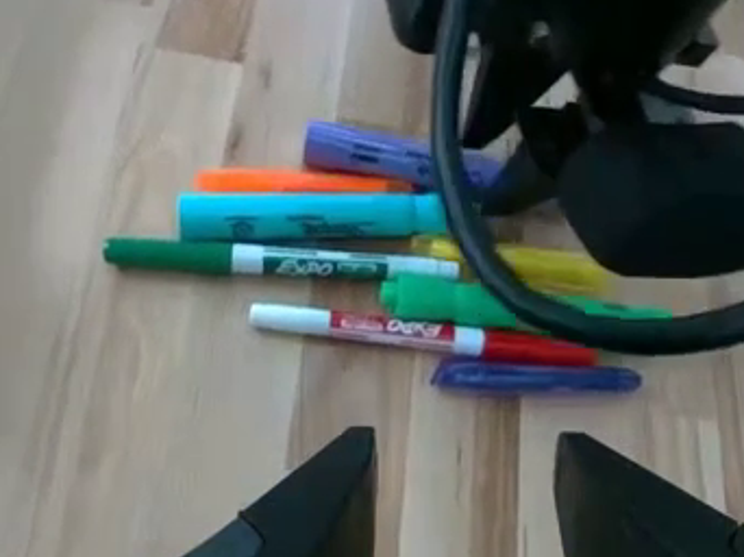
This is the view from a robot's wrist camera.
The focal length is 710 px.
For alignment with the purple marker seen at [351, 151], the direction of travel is left.
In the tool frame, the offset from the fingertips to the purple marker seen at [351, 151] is 4cm to the left, 3cm up and 20cm forward.
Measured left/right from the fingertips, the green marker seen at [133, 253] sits 12cm to the left.
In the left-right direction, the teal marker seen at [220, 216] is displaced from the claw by 9cm to the left.
